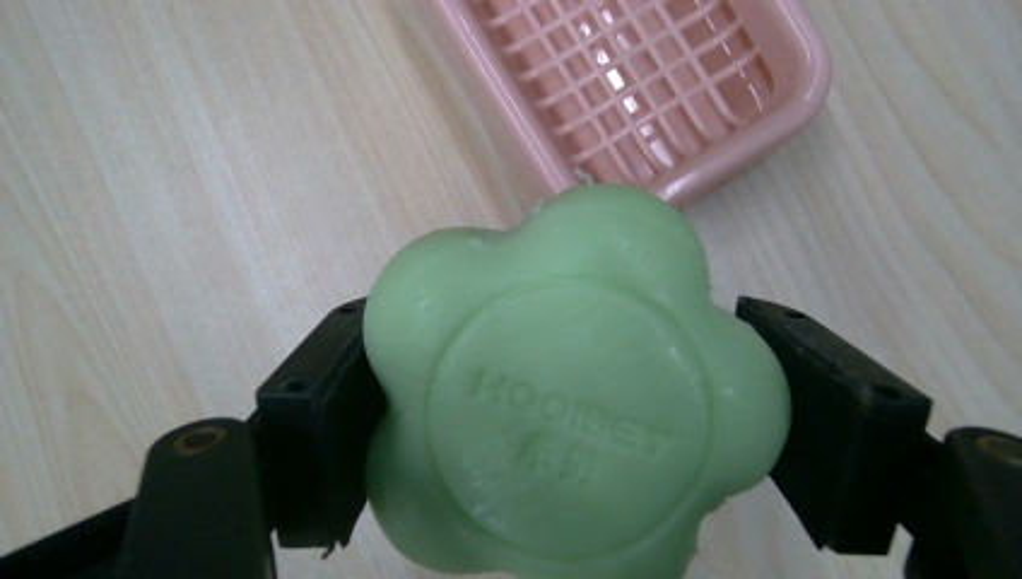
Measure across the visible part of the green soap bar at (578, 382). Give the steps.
True size ≈ 5.6 cm
Edge pixels: (382, 382), (784, 382)
Size in pixels = 784 − 382 = 402 px
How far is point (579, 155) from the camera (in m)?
0.160
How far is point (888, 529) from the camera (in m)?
0.069
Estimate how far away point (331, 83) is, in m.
0.174
